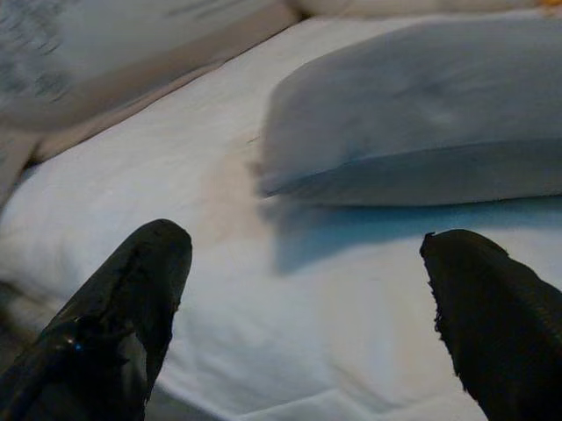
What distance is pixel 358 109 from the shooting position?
0.28 metres

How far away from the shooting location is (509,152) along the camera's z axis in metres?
0.28

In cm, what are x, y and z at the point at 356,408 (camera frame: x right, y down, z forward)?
(5.5, 15.2, 26.5)

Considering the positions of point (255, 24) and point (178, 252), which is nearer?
point (178, 252)

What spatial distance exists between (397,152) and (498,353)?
0.22 metres

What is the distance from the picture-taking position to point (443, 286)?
0.302 ft

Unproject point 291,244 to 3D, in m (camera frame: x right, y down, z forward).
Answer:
(0.010, 0.038, 0.356)

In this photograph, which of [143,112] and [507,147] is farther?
[143,112]

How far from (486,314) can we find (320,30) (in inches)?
40.92

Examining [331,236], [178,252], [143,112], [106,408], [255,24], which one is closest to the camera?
[106,408]

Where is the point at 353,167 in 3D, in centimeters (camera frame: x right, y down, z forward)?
(5.6, -3.0, 28.0)

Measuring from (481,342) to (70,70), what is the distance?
0.68m

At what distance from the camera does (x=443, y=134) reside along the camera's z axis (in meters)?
0.28

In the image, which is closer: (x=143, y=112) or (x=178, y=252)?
(x=178, y=252)

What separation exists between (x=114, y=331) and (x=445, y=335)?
0.08 meters

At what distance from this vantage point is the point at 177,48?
2.498ft

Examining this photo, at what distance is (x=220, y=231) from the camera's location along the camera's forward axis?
0.38 meters

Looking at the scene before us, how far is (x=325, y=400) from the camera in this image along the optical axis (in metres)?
0.27

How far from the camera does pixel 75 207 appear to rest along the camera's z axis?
44.5cm

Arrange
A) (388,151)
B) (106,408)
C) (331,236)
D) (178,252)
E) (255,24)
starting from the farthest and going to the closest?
(255,24)
(331,236)
(388,151)
(178,252)
(106,408)

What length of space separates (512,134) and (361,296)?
0.573 feet

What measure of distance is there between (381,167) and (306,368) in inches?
6.77

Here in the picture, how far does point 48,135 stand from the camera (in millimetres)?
568
